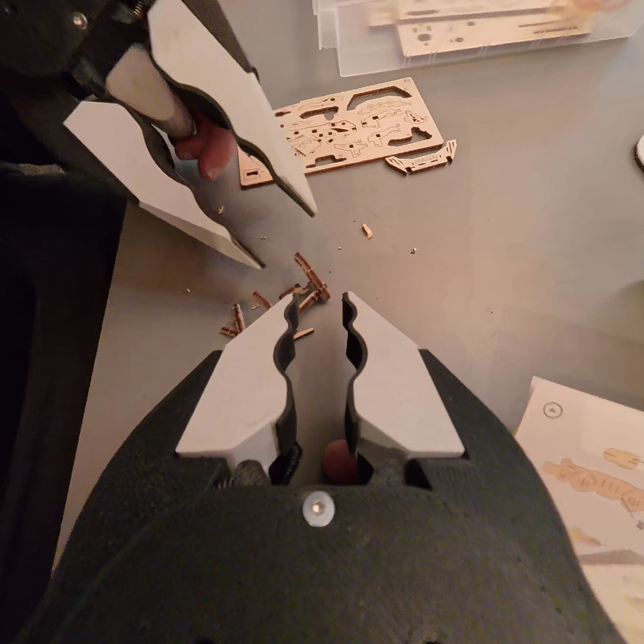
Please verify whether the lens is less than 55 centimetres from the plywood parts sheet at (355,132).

yes

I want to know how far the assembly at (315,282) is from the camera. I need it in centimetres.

16.7

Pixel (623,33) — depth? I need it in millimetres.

243

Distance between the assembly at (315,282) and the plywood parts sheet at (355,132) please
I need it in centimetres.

15.3

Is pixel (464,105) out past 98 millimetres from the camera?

yes

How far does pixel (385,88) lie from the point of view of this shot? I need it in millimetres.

248

